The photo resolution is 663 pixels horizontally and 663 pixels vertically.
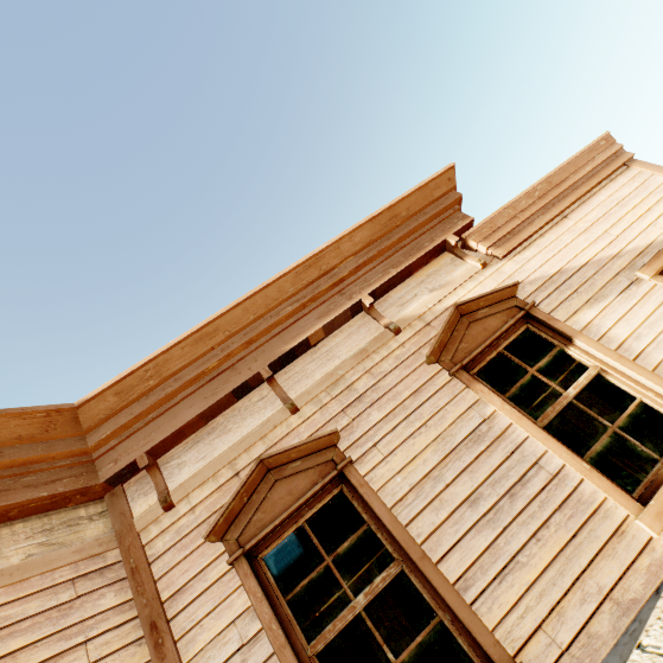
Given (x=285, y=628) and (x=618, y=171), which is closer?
(x=285, y=628)

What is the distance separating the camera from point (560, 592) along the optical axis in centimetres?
262

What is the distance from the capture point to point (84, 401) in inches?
145

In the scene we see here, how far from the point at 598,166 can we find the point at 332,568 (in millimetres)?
5986

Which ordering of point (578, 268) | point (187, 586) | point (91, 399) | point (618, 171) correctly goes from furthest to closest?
point (618, 171), point (578, 268), point (91, 399), point (187, 586)

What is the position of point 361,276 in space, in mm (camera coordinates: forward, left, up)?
(4549, -356, 659)

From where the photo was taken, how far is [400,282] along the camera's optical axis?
4.66m

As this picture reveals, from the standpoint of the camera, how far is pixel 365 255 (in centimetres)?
457

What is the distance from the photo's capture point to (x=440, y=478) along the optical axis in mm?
3206

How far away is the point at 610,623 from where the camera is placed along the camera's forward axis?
248cm

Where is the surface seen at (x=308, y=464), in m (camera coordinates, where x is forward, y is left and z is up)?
(3.46, 0.20, -1.20)

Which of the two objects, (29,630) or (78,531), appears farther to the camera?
(78,531)

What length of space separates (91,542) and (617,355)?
4.96m

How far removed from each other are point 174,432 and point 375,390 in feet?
6.62

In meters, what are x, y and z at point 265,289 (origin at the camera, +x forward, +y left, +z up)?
(4.26, 0.75, 0.47)

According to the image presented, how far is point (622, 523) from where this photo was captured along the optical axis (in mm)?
2791

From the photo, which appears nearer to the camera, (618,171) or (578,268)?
(578,268)

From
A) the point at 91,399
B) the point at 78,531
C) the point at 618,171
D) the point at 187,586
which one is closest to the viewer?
the point at 187,586

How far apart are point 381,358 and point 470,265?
170 cm

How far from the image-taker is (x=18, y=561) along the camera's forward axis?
9.63 ft

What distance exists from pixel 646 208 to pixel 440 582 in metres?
4.96

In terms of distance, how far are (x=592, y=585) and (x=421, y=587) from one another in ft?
3.73

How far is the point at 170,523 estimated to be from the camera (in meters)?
3.39
